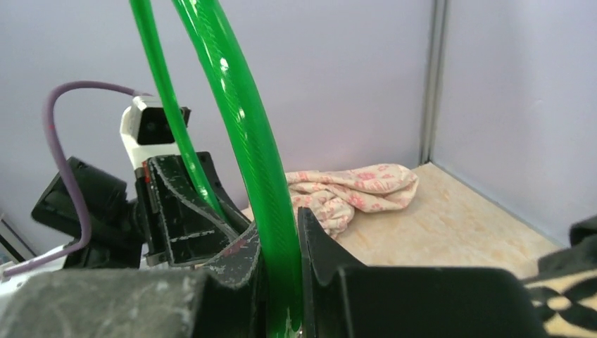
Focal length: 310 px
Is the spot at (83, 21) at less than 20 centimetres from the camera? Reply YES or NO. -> NO
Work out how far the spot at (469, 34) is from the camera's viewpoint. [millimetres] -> Approx. 683 millimetres
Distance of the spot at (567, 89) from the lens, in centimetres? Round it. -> Approx. 54 centimetres
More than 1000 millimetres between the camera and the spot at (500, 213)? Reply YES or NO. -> NO
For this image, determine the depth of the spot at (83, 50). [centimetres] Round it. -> Approx. 51 centimetres
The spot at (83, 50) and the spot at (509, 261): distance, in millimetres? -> Approx. 877 millimetres
